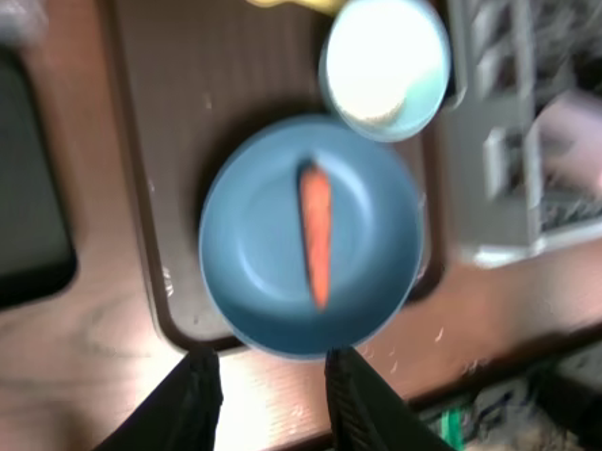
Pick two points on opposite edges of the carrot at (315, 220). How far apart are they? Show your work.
Actual size ≈ 12.6 cm
Edges: (315, 165), (315, 302)
Apparent size = 302 - 165 = 137 px
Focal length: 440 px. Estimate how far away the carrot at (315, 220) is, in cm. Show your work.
Distance from the camera = focal length × actual size / apparent size = 440 × 12.6 / 137 = 40.5 cm
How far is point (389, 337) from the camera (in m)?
0.460
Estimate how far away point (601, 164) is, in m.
0.383
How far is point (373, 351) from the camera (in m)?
0.455
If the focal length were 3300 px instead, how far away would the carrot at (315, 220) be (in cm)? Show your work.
Distance from the camera = focal length × actual size / apparent size = 3300 × 12.6 / 137 = 303.5 cm
